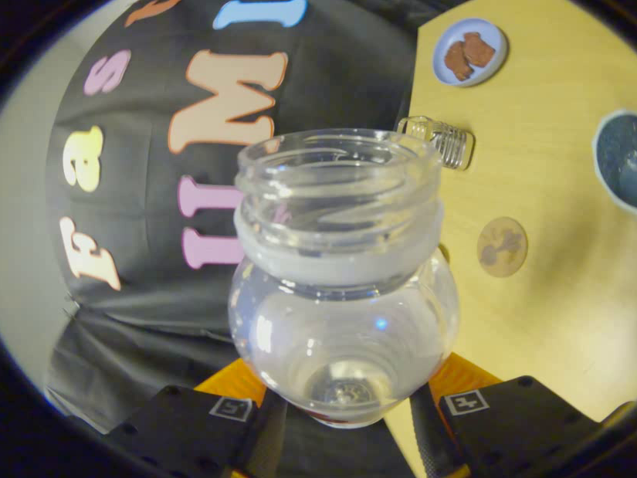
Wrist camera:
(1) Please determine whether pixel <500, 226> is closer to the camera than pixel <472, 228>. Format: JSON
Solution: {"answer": true}
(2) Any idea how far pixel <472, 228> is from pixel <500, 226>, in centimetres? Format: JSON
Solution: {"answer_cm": 5.5}
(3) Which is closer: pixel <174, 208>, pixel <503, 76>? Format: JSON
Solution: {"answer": "pixel <503, 76>"}
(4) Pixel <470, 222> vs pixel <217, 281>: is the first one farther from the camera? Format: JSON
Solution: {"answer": false}
